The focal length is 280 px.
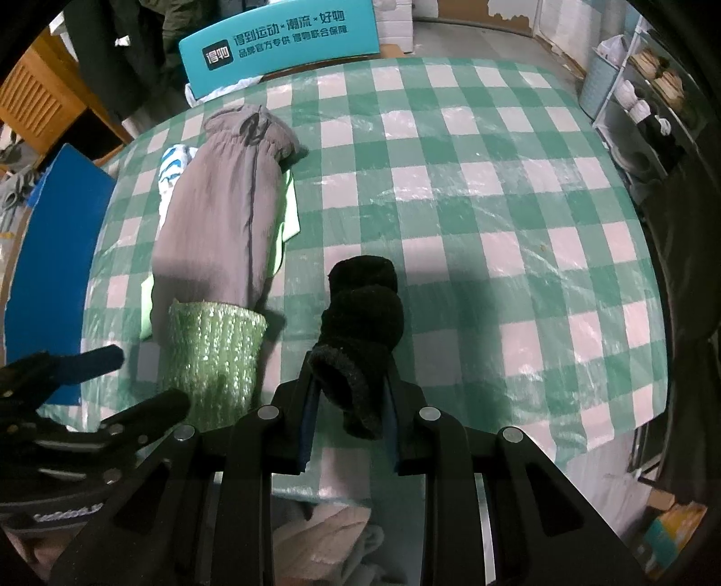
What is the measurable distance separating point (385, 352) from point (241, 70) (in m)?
0.518

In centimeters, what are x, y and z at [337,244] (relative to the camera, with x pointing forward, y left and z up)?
(20.6, 0.9, 3.5)

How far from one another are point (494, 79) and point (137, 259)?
0.433m

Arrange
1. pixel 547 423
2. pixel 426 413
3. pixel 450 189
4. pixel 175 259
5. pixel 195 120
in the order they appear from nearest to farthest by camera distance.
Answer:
pixel 426 413
pixel 547 423
pixel 175 259
pixel 450 189
pixel 195 120

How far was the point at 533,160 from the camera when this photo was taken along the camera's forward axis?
18.9cm

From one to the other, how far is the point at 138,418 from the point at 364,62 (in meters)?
0.361

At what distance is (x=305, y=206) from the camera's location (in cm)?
22.0

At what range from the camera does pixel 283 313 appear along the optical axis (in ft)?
0.639

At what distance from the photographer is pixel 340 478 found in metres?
0.133

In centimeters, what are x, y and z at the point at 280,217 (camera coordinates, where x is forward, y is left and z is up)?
(21.7, 5.6, 6.0)

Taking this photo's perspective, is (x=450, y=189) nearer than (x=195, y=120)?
Yes

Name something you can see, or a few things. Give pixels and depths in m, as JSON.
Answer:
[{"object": "black sock", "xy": [362, 315], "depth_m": 0.120}, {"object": "checked table", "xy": [473, 180], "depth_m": 0.200}, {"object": "long grey fleece garment", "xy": [225, 216], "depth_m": 0.185}]

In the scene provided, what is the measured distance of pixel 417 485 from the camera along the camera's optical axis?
0.413 ft

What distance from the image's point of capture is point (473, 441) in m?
0.067

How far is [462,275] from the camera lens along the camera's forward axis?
181mm

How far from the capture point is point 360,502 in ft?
0.408

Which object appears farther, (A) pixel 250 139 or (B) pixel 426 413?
(A) pixel 250 139

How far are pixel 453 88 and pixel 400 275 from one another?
0.711 ft
